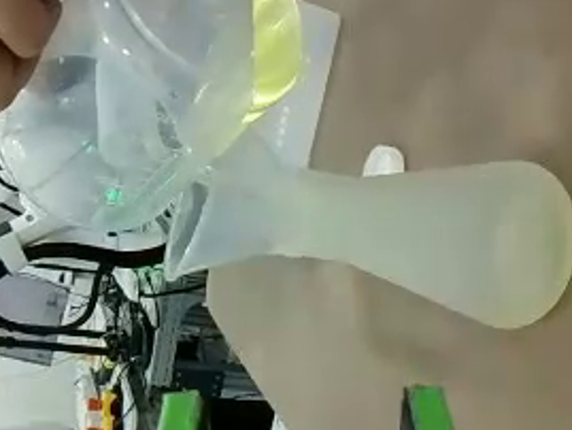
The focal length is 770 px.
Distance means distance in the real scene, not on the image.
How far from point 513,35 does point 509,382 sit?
23.6 centimetres

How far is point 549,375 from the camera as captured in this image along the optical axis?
0.431m

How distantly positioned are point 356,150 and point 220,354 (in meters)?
1.535

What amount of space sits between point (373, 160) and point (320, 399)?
23.1 cm

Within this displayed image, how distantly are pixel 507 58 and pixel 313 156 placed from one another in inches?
12.63

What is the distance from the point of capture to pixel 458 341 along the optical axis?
523 millimetres

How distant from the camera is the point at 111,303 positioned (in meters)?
2.377

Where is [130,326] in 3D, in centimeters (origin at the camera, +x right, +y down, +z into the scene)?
(-45.2, 32.4, 219.5)

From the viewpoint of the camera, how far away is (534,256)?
0.412 meters

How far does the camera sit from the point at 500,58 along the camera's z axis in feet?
1.708

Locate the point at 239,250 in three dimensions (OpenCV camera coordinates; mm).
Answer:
(-23, 17, 377)

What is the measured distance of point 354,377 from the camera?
65.6cm

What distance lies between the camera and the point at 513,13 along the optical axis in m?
0.512

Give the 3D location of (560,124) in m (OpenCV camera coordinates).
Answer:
(0.170, -0.057, 0.456)

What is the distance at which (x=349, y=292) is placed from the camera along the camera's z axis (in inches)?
27.15

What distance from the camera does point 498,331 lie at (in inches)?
19.05
